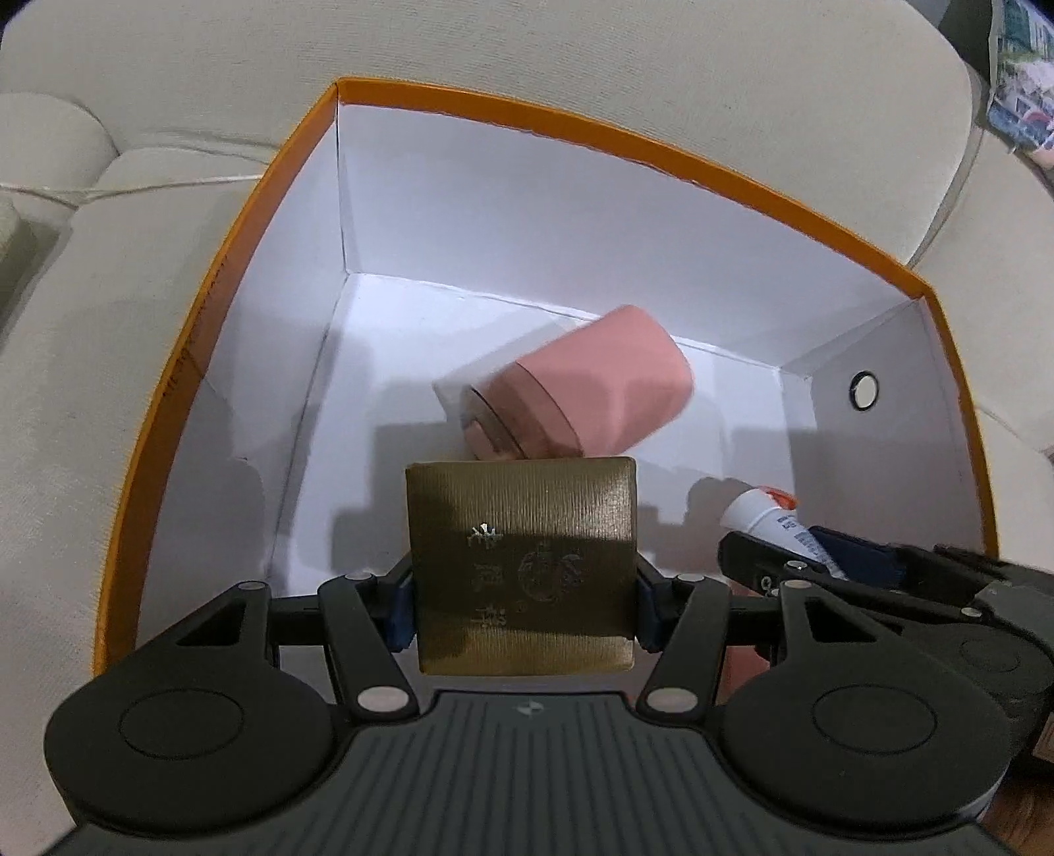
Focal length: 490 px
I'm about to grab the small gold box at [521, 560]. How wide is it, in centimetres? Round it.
Approximately 6 cm.
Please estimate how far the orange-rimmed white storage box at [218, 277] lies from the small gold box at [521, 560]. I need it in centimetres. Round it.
Close to 12 cm.
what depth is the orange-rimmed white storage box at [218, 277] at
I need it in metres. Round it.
Depth: 0.11 m.
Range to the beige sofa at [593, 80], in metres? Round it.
Somewhere near 0.28 m.
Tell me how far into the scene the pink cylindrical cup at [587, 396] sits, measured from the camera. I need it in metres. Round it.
About 0.21 m.
